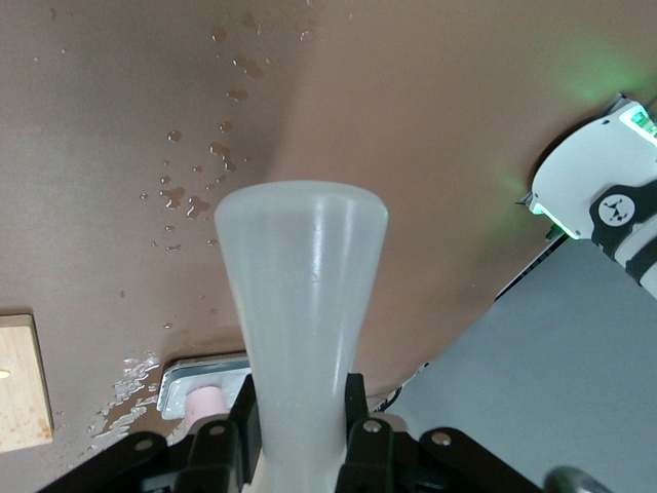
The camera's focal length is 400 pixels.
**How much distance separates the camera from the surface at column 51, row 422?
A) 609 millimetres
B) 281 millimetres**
A

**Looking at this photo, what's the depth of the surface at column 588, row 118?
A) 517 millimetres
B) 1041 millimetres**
A

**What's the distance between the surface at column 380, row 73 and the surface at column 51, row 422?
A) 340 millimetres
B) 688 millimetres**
B

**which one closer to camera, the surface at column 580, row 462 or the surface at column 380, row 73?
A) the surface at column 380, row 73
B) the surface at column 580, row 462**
A

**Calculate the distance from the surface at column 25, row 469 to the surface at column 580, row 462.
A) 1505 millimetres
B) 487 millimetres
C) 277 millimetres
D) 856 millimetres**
A

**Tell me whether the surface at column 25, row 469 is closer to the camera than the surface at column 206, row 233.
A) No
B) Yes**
A

